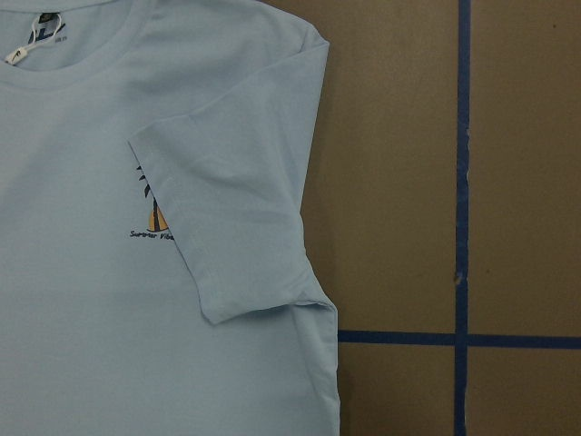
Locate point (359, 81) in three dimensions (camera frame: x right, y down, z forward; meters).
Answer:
(0.058, -0.116, 0.360)

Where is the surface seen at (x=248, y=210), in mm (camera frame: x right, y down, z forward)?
(-37, -5, 359)

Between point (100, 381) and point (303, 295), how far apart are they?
0.187 m

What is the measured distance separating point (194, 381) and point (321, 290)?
5.15 inches

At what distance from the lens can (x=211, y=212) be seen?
35.9 cm

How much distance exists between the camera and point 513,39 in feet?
1.166

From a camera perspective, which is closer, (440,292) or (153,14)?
(440,292)

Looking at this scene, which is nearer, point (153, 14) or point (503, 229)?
point (503, 229)

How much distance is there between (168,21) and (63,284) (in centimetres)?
24.8

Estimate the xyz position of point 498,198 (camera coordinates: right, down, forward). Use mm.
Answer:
(172, -15, 348)

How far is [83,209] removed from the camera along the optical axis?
14.29 inches

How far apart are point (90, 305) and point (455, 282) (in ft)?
1.008

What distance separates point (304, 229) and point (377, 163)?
0.083m

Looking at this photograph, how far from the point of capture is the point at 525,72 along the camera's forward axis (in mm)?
353

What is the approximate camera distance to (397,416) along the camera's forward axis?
0.343m

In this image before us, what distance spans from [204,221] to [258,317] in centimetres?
9.3

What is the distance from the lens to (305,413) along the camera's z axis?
34.6 cm

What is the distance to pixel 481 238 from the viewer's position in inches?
13.67

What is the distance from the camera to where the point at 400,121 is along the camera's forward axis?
356 mm

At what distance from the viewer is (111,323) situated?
1.166 feet
